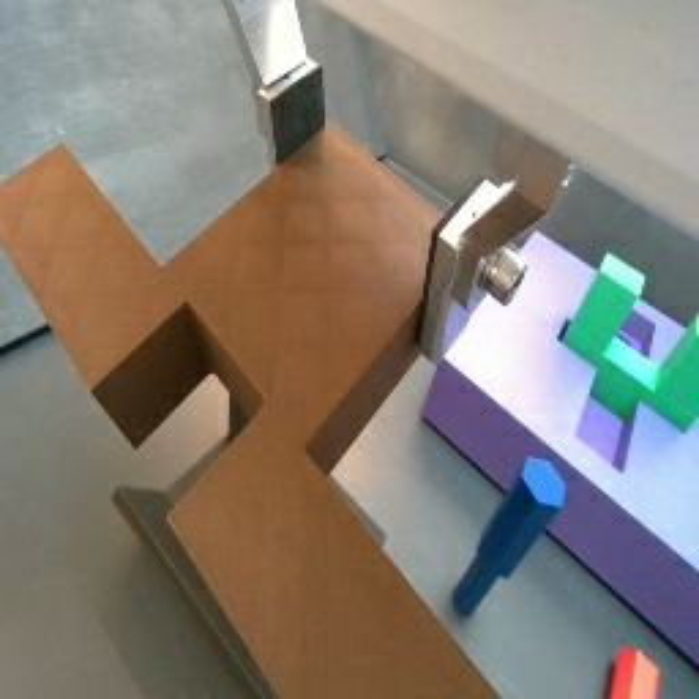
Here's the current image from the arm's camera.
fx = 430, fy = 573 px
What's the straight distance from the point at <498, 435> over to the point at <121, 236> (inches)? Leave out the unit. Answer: 10.3
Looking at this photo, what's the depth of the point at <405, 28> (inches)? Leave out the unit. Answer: 2.9
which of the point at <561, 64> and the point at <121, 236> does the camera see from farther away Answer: point at <121, 236>
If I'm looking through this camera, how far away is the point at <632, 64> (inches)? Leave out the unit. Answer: 2.1
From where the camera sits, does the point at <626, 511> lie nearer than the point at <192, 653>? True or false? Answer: False
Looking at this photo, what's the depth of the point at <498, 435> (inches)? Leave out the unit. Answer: 12.1
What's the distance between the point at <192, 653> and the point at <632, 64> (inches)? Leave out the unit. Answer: 9.9
